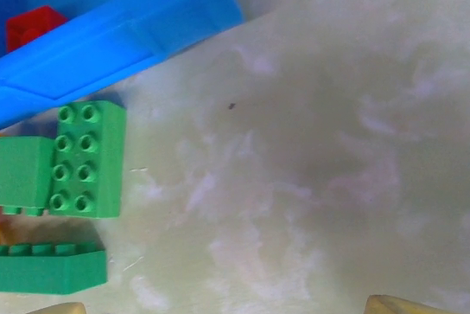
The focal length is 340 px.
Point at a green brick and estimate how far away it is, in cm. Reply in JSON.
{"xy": [23, 157], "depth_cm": 18.0}
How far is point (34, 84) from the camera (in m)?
0.164
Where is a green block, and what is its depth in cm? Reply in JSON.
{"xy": [45, 269], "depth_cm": 17.1}
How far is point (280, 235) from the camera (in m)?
0.164
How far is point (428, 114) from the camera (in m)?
0.147
